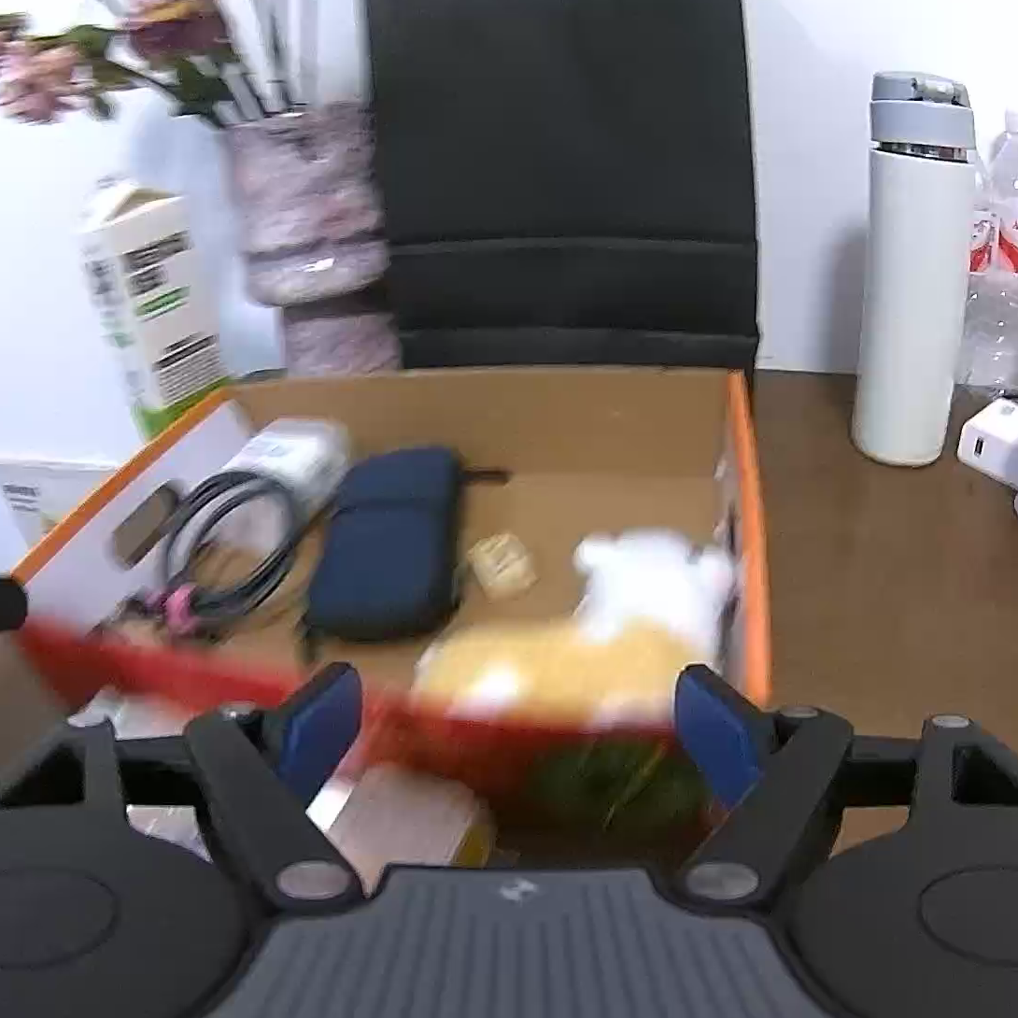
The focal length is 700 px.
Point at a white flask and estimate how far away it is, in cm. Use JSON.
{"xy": [911, 288], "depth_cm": 32.2}
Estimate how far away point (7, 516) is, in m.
1.067
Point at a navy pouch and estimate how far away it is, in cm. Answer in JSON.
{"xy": [393, 540], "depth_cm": 32.0}
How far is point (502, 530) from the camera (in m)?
0.367
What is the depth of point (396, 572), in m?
0.305
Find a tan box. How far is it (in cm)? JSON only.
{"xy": [407, 820], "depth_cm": 19.7}
